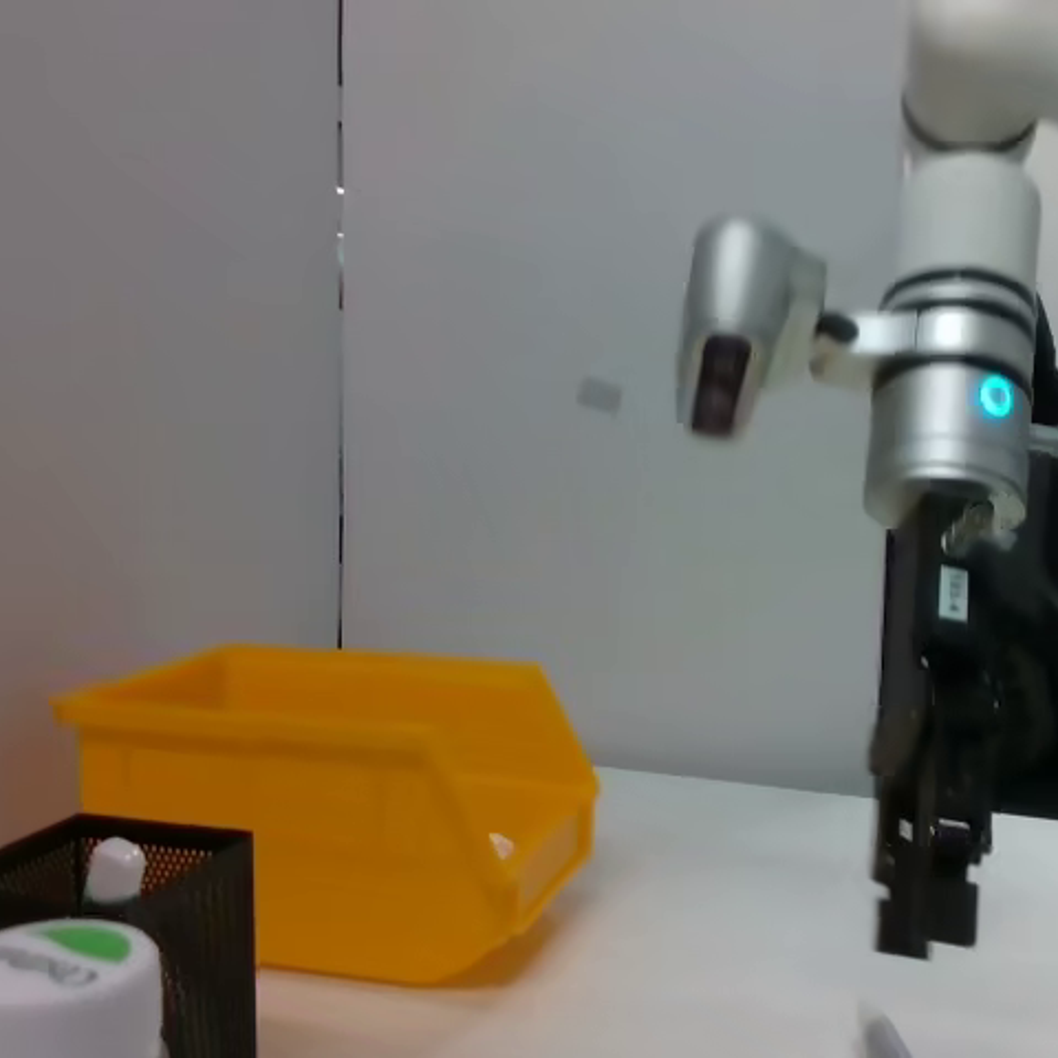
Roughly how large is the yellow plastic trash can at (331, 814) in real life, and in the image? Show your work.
Actual size ≈ 23.6 cm
Edges: (83, 799), (591, 831)
Apparent size = √((591 - 83)² + (831 - 799)²) = 509 px
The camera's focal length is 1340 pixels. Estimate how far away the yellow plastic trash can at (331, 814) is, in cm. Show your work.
Depth = focal length × actual size / apparent size = 1340 × 23.6 / 509 = 62.1 cm
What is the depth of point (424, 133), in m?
0.950
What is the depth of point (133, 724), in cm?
59.5
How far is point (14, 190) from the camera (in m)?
0.639
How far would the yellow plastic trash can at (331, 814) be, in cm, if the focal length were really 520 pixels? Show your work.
Depth = focal length × actual size / apparent size = 520 × 23.6 / 509 = 24.1 cm
